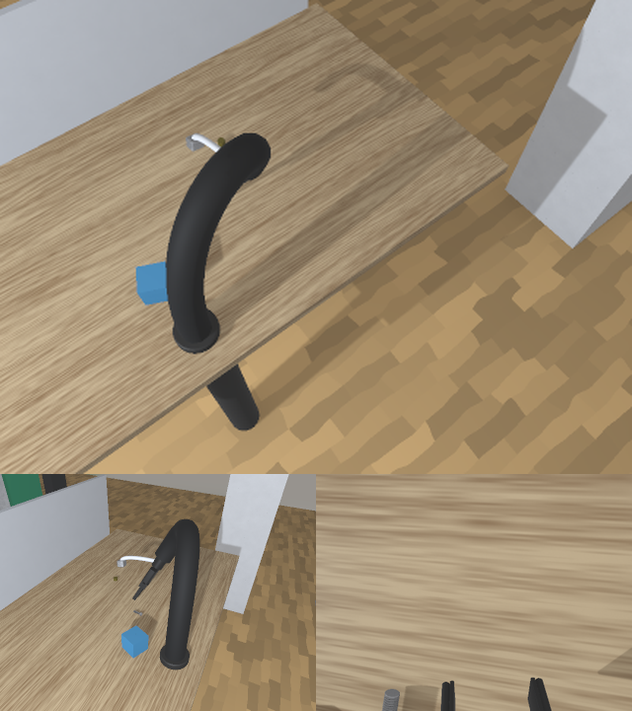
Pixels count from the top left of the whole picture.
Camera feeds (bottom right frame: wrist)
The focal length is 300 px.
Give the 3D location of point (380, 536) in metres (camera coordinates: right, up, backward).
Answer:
(-0.047, 0.028, -0.148)

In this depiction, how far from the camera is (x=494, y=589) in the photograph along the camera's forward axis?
0.461 ft

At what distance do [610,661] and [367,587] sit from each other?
123 mm

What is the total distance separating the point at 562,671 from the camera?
0.140 metres

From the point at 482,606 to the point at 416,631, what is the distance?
3.7cm

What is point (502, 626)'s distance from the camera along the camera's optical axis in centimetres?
14.3

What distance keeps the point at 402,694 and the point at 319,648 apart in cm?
5.4

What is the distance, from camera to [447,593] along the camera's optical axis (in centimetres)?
14.5

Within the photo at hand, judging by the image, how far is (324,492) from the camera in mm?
150

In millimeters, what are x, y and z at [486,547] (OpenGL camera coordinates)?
(6, 21, -138)

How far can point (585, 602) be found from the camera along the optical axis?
0.437ft

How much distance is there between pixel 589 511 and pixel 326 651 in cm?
15.3

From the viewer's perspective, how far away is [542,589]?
0.136 metres

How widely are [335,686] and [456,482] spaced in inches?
5.09

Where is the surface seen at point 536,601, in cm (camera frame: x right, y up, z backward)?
(2.9, -0.4, -13.7)

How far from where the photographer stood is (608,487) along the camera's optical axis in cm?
12.4

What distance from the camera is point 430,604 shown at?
148mm
